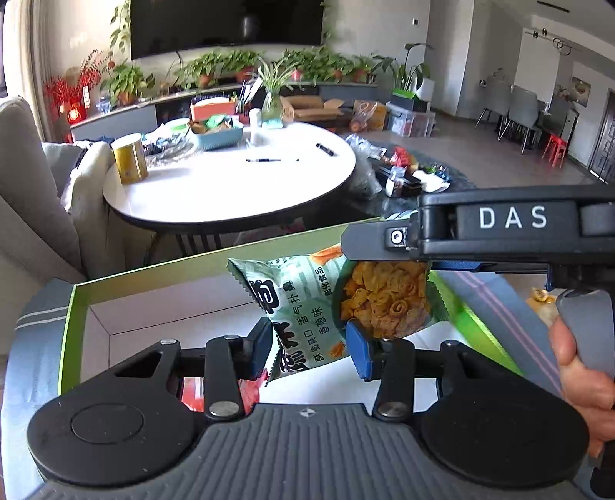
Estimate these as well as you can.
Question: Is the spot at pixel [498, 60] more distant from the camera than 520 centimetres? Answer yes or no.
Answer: no

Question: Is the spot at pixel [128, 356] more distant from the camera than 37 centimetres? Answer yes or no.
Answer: no

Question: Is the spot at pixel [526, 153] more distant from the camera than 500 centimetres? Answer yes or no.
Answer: no

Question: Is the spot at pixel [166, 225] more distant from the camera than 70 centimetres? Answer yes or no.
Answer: no

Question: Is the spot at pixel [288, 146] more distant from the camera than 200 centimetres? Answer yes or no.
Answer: no

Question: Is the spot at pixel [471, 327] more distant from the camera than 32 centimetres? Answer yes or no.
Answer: no

